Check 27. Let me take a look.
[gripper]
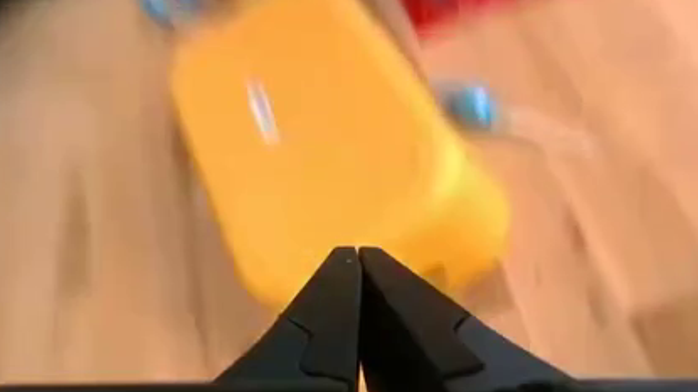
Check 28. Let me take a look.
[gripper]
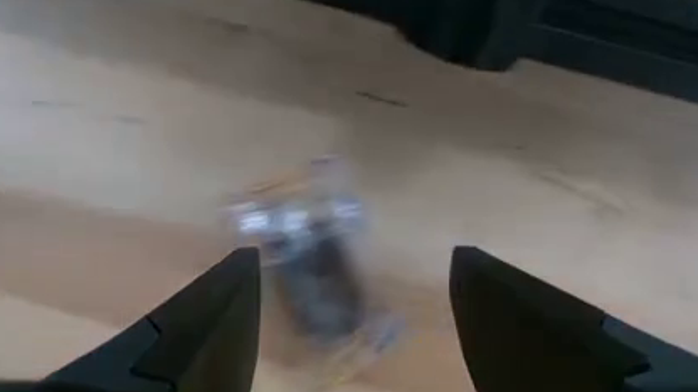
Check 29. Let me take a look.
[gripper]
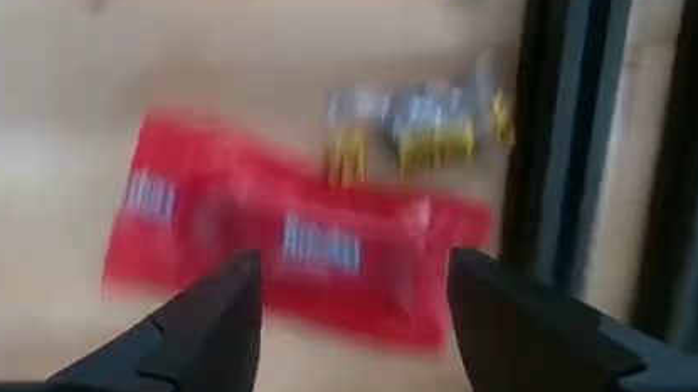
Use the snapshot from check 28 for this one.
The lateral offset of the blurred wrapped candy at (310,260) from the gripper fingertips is 11 mm left.
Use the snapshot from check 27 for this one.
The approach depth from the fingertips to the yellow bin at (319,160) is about 136 mm.
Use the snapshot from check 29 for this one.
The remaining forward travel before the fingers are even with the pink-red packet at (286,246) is 52 mm.
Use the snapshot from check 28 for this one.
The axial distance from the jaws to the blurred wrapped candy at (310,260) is 38 mm.
